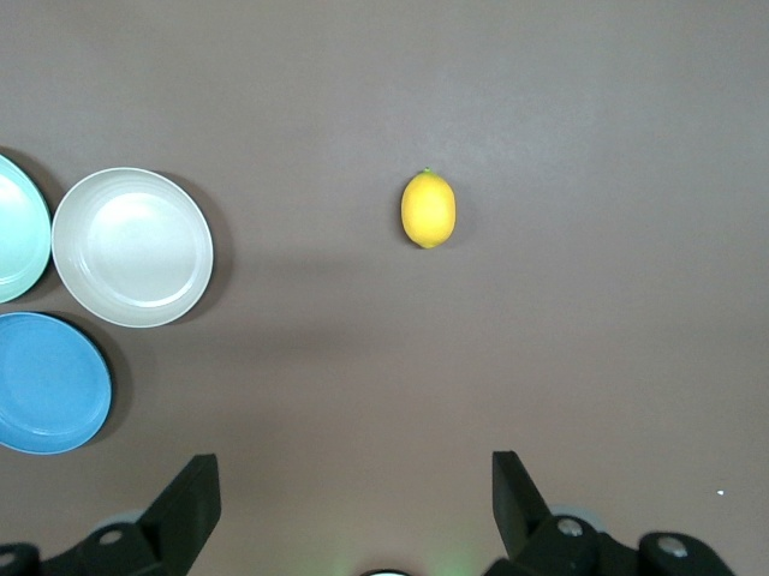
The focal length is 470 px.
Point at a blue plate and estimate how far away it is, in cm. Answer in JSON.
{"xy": [54, 375], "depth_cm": 61.5}
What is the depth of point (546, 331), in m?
0.611
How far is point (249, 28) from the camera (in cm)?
54.2
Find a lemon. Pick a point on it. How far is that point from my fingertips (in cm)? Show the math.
Where the fingertips would meet: pixel (356, 459), depth ≈ 16.4 cm
Lemon: pixel (428, 209), depth ≈ 53.1 cm
Forward = object depth - fingertip depth = 53.1 - 16.4 = 36.7 cm
Right of the fingertips ≈ 5.7 cm
Down from the fingertips ≈ -15.2 cm
Total distance = sqrt(forward^2 + right^2 + down^2) = sqrt(36.7^2 + 5.7^2 + (-15.2)^2) = 40.1 cm
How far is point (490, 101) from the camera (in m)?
0.555
